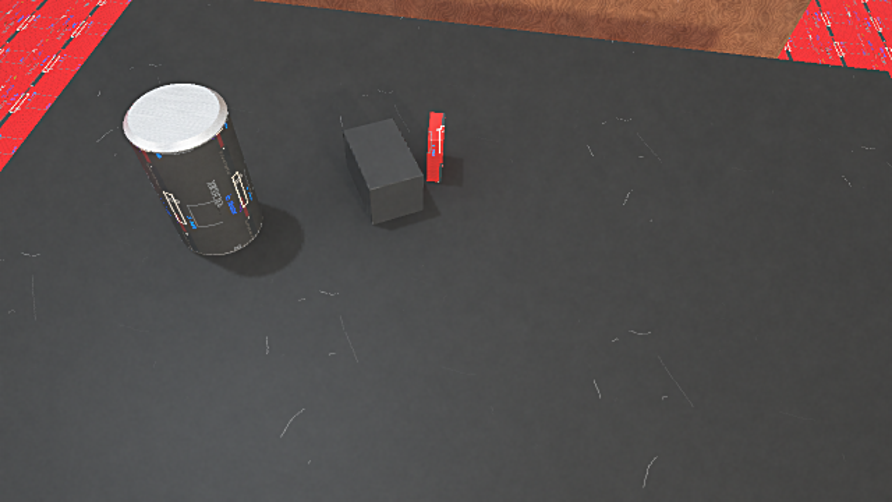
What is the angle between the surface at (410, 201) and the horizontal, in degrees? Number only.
90
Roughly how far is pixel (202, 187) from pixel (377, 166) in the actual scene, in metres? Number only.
0.13
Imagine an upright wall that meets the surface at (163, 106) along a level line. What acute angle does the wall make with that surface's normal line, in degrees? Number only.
0
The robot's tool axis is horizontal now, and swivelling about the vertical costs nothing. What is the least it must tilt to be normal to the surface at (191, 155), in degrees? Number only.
1
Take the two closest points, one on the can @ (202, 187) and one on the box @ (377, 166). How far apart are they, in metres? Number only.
0.08
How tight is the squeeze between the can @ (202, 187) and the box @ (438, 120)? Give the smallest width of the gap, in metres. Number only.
0.14
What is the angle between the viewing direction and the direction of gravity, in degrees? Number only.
36
